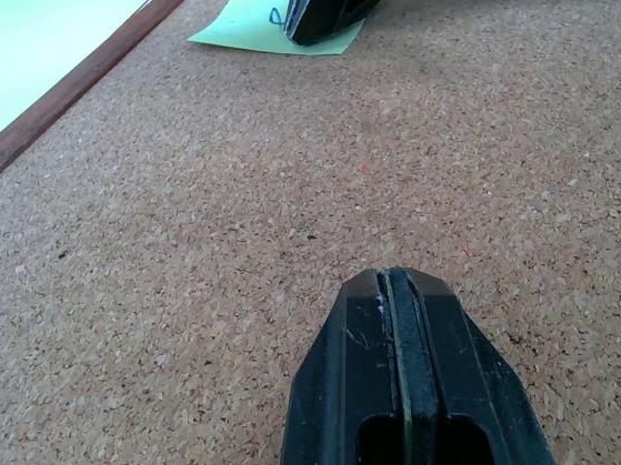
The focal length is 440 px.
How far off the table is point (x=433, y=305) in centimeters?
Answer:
~2.3 centimeters
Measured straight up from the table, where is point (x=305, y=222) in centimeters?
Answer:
~0.0 centimeters
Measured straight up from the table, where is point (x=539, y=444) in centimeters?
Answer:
~3.1 centimeters
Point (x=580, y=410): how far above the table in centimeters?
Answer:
~0.0 centimeters
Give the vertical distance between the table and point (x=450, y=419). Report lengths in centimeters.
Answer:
~3.3 centimeters
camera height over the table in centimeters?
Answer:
~9.5 centimeters
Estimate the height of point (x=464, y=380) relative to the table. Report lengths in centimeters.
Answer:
~3.2 centimeters
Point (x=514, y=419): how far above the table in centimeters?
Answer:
~3.1 centimeters
